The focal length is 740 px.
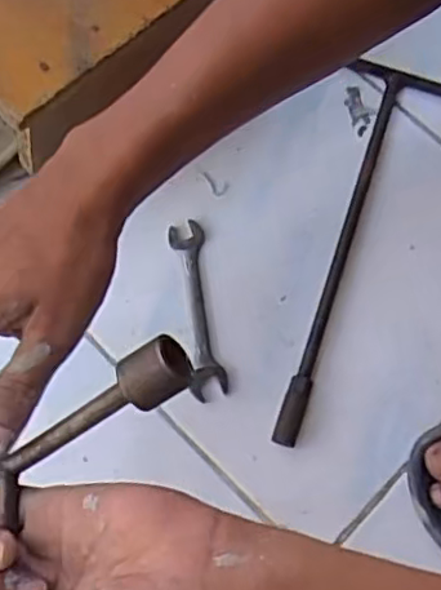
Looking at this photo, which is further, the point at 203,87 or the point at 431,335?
the point at 431,335

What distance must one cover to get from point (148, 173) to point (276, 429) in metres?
0.249

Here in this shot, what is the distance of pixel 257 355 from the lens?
1.774ft

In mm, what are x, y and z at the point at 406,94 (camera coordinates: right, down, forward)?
(145, -158, 597)

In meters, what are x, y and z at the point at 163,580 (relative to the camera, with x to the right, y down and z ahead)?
(-0.022, 0.105, 0.278)

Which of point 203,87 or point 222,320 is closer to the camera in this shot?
point 203,87

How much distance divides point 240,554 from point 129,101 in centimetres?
20.2

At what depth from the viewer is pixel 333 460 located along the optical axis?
0.527m

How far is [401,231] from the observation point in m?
0.574

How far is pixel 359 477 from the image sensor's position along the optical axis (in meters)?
0.526

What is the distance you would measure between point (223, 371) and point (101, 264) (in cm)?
22.3

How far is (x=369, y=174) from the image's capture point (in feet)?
1.927

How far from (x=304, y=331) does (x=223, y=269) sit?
0.074 meters

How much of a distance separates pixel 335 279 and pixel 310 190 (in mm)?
75

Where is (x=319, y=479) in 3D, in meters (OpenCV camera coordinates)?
(0.066, 0.126, 0.524)

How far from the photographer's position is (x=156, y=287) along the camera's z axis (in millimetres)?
544

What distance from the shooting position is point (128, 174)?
1.081ft

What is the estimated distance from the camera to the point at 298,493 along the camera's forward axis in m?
0.523

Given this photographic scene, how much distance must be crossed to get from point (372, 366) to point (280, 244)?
110 millimetres

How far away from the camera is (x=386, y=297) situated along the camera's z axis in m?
0.560
